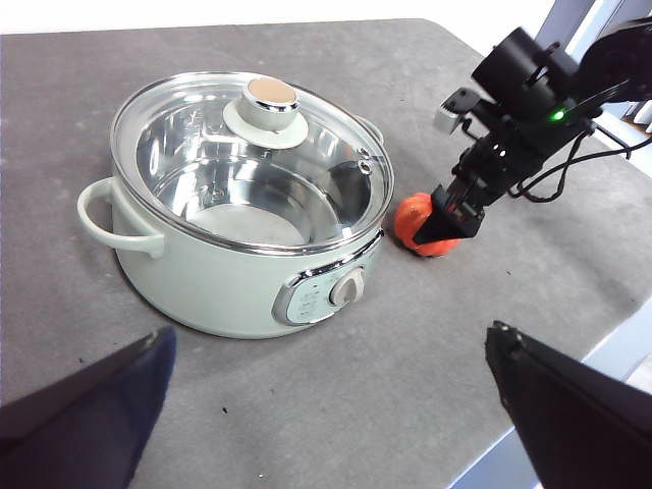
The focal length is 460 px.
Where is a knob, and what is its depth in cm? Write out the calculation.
Position in the image: (347, 290)
Edge pixels: (334, 304), (362, 276)
Apparent size = √((362 − 334)² + (304 − 276)²) = 40 px
Real size ≈ 3.5 cm
Distance = focal length × real size / apparent size = 460 × 3.5 / 40 = 40.2 cm
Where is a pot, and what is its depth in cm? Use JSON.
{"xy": [248, 193], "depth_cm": 53.7}
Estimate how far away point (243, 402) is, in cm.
39.6
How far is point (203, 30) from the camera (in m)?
0.830
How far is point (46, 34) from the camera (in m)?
0.693
